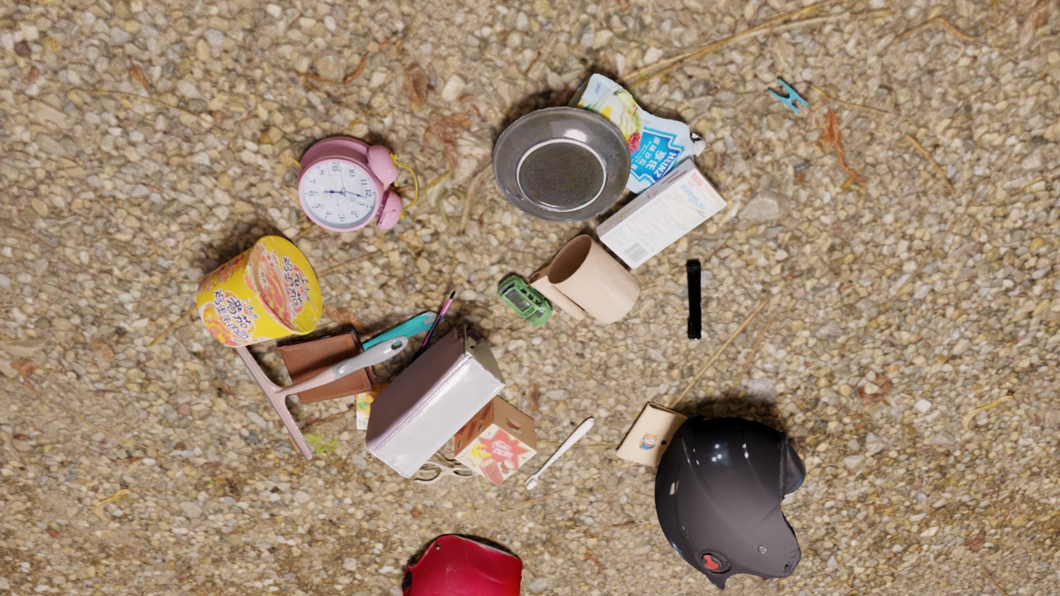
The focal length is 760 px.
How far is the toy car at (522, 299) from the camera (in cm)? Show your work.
Edge pixels: (501, 280), (548, 320)
Actual size across the view ~ 8.9 cm
Apparent size = sqrt((548 - 501)**2 + (320 - 280)**2) = 62 px
Distance = focal length * actual size / apparent size = 760 * 8.9 / 62 = 109.1 cm
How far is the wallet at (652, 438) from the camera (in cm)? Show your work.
Edge pixels: (668, 408), (633, 462)
Actual size across the view ~ 10.6 cm
Apparent size = sqrt((668 - 633)**2 + (462 - 408)**2) = 64 px
Distance = focal length * actual size / apparent size = 760 * 10.6 / 64 = 125.9 cm
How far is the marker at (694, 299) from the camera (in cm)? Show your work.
Edge pixels: (693, 258), (694, 340)
Actual size across the view ~ 11.9 cm
Apparent size = sqrt((694 - 693)**2 + (340 - 258)**2) = 82 px
Distance = focal length * actual size / apparent size = 760 * 11.9 / 82 = 110.3 cm
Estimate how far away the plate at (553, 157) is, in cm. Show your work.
Edge pixels: (492, 164), (630, 164)
Actual size across the view ~ 17.7 cm
Apparent size = 630 - 492 = 138 px
Distance = focal length * actual size / apparent size = 760 * 17.7 / 138 = 97.5 cm
